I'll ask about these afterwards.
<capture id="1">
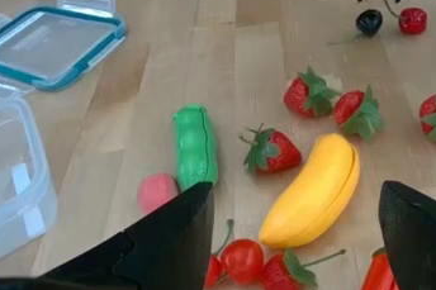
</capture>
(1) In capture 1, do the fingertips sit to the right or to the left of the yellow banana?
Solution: left
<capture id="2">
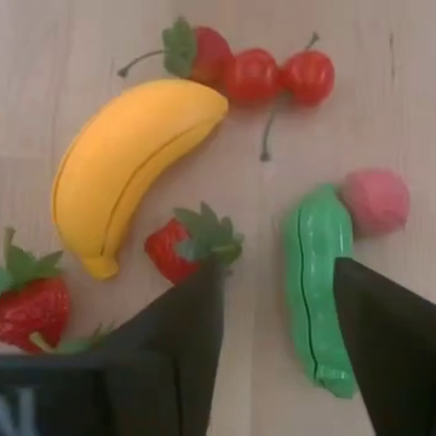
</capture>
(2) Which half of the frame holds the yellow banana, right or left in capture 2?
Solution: left
